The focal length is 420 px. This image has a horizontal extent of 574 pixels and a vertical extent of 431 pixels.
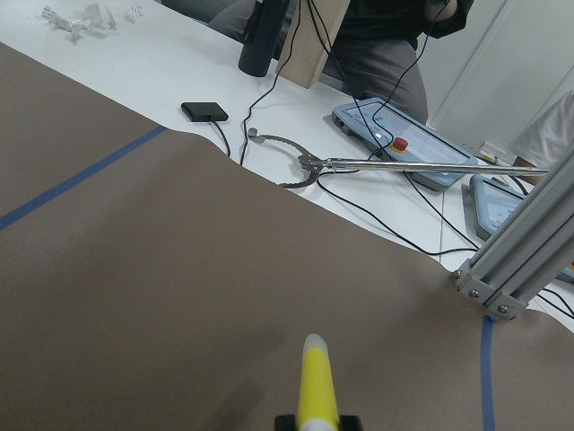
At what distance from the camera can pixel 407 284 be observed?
416 millimetres

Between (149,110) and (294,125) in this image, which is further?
(294,125)

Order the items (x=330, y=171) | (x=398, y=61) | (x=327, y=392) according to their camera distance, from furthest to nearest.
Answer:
(x=398, y=61), (x=330, y=171), (x=327, y=392)

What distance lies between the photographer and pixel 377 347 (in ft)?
1.123

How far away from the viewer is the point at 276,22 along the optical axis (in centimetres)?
89.7

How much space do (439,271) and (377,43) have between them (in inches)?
37.46

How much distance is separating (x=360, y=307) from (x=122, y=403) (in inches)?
8.20

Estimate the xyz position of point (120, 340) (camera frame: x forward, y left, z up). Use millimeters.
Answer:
(273, 109, -81)

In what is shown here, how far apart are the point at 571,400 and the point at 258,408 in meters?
0.296

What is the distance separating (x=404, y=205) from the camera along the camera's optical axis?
757 mm

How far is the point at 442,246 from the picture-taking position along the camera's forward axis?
2.285ft

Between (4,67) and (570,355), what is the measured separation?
2.220ft

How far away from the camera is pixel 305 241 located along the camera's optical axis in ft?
1.353

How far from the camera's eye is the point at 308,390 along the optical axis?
168mm

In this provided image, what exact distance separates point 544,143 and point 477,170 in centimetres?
60.9

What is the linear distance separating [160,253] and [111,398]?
12.2 cm

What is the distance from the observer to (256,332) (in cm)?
31.4

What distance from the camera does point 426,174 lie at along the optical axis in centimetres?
82.0

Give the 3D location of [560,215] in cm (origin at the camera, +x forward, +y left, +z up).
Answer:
(35.8, -23.7, 0.2)

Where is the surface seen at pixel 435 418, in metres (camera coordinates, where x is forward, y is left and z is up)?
(0.310, -0.111, -0.150)

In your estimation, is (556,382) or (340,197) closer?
(556,382)

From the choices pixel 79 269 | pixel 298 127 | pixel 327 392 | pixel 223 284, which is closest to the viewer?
pixel 327 392

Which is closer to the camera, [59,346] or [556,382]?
[59,346]
